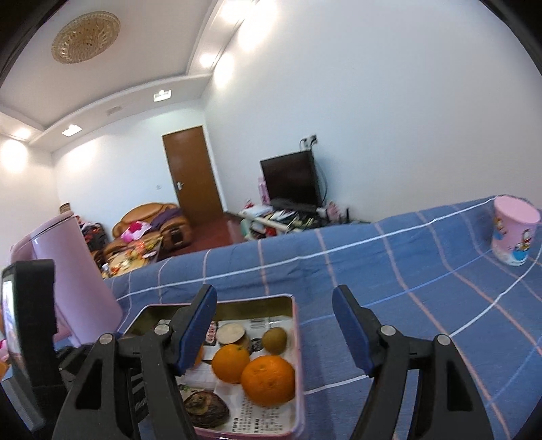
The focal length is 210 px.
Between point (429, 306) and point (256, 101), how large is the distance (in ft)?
7.832

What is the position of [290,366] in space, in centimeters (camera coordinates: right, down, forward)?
(1.3, 10.6, 14.2)

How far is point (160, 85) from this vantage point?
2425 mm

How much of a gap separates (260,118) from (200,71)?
6.143 feet

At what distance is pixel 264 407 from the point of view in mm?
130

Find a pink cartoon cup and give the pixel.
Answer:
(513, 235)

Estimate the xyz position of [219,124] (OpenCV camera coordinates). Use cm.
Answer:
(-92.7, -187.1, 312.8)

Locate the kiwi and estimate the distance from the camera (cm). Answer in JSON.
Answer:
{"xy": [275, 340], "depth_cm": 18.6}

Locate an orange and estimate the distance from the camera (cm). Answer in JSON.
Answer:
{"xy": [267, 378], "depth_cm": 12.9}

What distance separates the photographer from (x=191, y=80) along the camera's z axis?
268.9cm

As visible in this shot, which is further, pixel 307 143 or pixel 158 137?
pixel 158 137

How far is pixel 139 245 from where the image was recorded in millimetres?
1770

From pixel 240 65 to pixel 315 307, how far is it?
9.117ft

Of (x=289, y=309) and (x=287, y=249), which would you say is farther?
(x=287, y=249)

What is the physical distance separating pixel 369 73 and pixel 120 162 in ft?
13.828

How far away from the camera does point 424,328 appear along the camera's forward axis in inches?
6.20

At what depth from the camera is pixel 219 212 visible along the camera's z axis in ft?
14.202

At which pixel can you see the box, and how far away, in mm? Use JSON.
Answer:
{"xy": [296, 342], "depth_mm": 147}

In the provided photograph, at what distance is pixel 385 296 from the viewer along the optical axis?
22.4 cm

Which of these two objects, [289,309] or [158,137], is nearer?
[289,309]

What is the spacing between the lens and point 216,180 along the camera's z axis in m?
4.174
